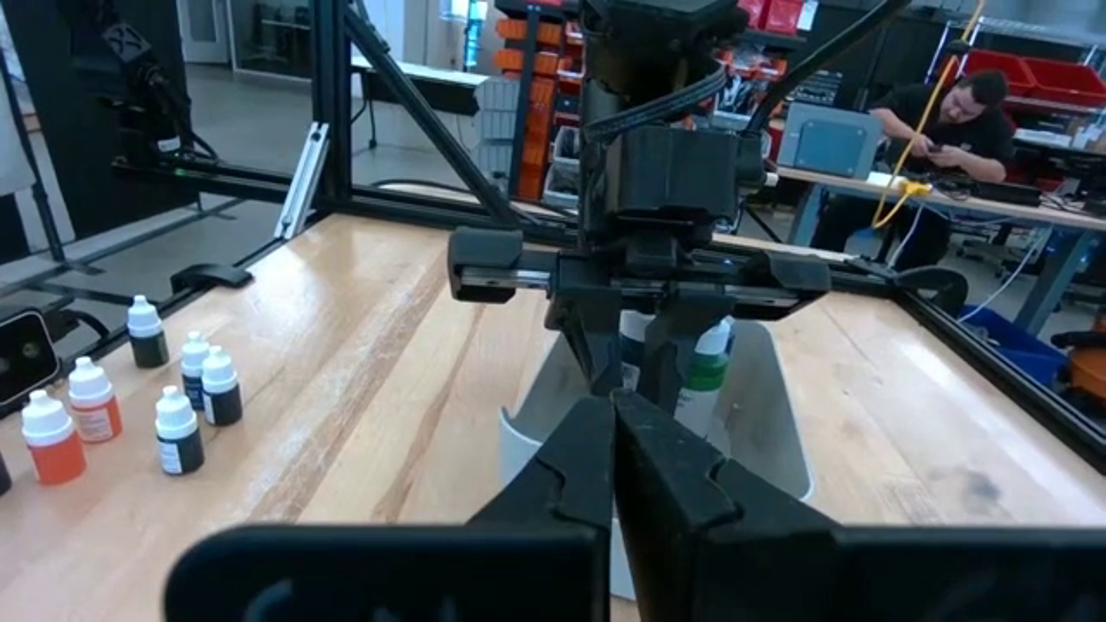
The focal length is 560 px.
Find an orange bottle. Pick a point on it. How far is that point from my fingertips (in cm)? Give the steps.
Where the fingertips would meet: pixel (610, 409), depth ~ 10.9 cm
Orange bottle: pixel (52, 437), depth ~ 26.8 cm
Ahead = object depth - fingertip depth = 26.8 - 10.9 = 15.9 cm
Right of the fingertips ~ -25.3 cm
Down from the fingertips ~ 4.1 cm
Total distance = sqrt(ahead**2 + right**2 + down**2) = sqrt(15.9**2 + (-25.3)**2 + 4.1**2) = 30.2 cm
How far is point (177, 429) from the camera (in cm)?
28.3
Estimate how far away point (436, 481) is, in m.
0.32
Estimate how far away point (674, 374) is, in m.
0.27
